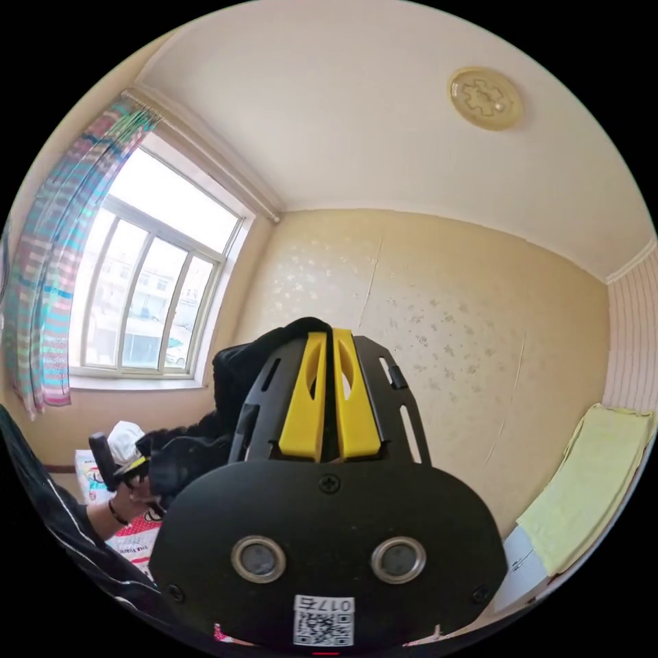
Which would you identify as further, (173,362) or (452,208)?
(173,362)

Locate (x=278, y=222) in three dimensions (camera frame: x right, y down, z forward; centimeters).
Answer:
(-59.5, -130.3, 193.4)

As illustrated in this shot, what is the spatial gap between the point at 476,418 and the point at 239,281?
237.8 centimetres

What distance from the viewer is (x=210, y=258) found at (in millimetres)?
1629

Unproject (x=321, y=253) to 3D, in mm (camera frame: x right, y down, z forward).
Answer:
(-79, -749, 1642)

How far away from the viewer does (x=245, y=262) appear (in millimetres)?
1814

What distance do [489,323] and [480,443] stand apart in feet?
2.746

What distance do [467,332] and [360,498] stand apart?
1.432 metres

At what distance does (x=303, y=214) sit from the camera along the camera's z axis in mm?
1810

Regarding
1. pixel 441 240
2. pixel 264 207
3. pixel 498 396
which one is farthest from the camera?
pixel 264 207

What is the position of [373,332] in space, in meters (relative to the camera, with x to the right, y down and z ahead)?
(0.316, -0.031, 1.378)

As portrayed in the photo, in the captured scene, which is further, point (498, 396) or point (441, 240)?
point (441, 240)

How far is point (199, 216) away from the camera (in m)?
1.398

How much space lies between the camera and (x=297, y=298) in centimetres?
166.7

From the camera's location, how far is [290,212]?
1.893 m

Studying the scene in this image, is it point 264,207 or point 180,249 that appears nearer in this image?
point 180,249

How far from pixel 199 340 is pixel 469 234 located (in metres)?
2.641

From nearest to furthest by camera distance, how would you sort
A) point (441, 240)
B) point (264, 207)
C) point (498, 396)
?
1. point (498, 396)
2. point (441, 240)
3. point (264, 207)

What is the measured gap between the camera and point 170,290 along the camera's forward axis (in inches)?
52.93

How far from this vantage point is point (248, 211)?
1.646 metres

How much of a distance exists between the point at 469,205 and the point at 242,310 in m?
2.320

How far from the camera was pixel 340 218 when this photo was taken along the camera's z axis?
63.96 inches

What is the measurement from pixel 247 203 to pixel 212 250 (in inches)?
23.52
